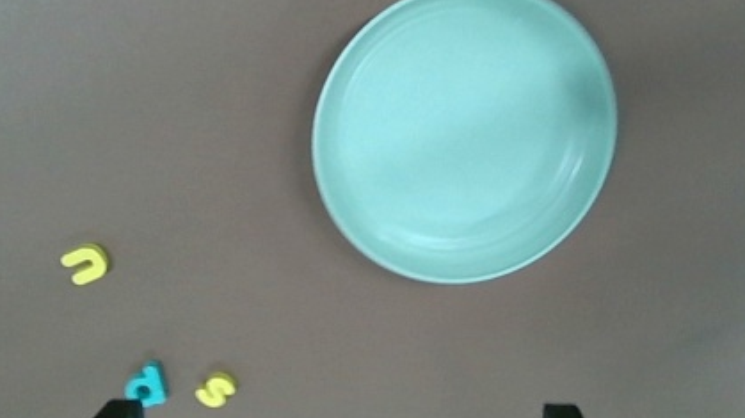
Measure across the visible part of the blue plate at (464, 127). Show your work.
Real size ≈ 19.6 cm
Opposite edges: (313, 131), (614, 131)
Size in pixels = 614 - 313 = 301 px
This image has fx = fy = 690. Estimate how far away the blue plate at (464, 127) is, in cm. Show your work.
Distance = focal length * real size / size in pixels = 690 * 19.6 / 301 = 44.9 cm
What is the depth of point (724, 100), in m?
0.484
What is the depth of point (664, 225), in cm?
50.7
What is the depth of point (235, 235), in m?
0.464
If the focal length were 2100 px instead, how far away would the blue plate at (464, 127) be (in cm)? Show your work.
Distance = focal length * real size / size in pixels = 2100 * 19.6 / 301 = 136.7 cm
